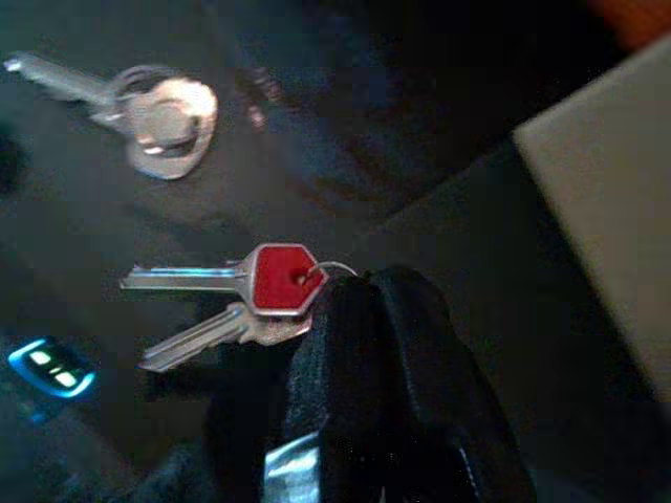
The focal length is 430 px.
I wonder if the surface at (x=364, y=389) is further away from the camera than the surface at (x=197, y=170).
No
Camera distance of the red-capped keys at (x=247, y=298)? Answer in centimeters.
The red-capped keys at (x=247, y=298) sits about 11.2cm away.
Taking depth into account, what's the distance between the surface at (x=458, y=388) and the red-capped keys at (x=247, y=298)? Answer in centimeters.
Around 6.5cm, point to point.
